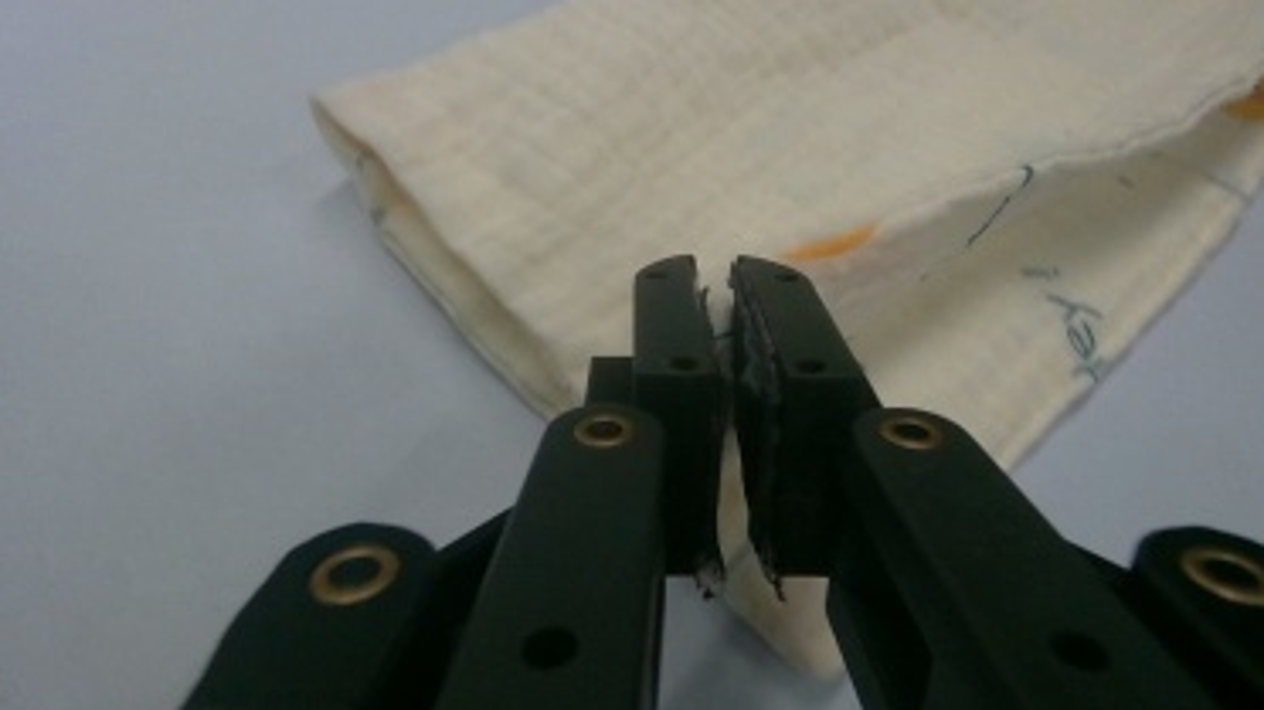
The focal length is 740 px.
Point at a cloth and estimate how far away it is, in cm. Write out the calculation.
Pixel: (796, 120)
Opposite edges: (365, 200), (1245, 200)
Size in pixels = 1245 - 365 = 880 px
Actual size: about 20.0 cm
Depth = focal length * actual size / size in pixels = 740 * 20.0 / 880 = 16.8 cm
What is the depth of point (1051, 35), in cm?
19.6
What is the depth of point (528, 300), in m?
0.130
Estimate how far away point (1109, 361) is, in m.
0.145
